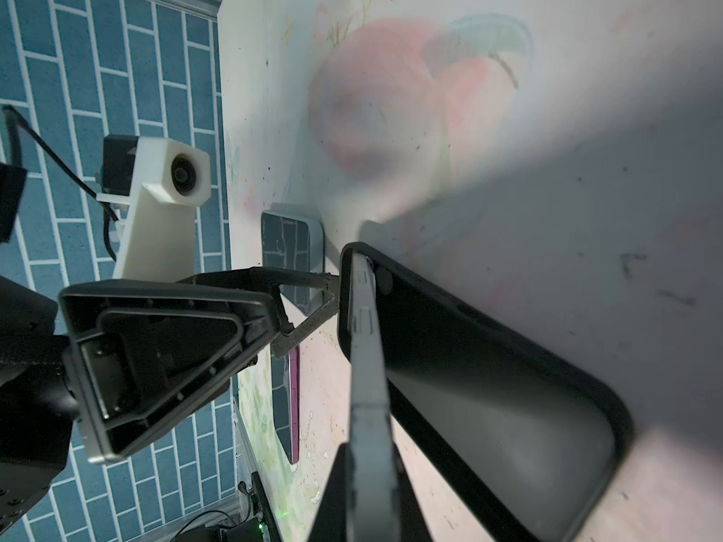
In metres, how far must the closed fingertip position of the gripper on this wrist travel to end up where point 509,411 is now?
0.056

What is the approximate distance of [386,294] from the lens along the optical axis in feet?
0.542

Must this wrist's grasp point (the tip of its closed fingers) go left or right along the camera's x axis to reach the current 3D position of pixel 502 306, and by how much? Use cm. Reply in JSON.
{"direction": "right", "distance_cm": 5.3}

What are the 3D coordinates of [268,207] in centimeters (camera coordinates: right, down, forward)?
(-10.7, -6.8, 35.8)

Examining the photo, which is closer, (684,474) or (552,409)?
(684,474)

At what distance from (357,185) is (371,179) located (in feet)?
0.048

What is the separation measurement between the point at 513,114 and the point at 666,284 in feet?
0.217

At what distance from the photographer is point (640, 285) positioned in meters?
0.079

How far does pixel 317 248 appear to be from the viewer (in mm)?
236

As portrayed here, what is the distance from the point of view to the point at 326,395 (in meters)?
0.258

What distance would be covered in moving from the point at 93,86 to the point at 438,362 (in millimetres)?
648

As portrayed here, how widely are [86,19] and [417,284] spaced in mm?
645

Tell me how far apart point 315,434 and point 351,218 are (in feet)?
0.664

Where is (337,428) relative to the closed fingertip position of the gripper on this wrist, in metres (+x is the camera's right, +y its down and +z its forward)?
(-0.020, 0.067, 0.154)

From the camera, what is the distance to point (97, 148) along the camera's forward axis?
50.6 centimetres

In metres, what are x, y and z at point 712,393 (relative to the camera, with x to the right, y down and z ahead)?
(0.082, 0.027, 0.069)

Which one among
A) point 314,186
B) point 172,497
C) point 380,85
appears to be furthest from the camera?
point 172,497

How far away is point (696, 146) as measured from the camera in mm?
70

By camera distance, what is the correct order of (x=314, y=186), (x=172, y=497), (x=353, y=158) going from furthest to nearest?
(x=172, y=497)
(x=314, y=186)
(x=353, y=158)

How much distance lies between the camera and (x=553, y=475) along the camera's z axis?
0.318ft

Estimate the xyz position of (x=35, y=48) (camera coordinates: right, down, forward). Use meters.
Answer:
(-0.460, -0.293, 0.451)

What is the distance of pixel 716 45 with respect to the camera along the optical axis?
2.65 inches

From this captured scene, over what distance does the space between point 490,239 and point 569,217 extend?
1.10 inches

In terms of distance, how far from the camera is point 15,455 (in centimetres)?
16.2

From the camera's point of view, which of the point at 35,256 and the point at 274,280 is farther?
the point at 35,256

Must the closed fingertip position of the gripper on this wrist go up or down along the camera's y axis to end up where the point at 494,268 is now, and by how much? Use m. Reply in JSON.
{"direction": "up", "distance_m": 0.055}
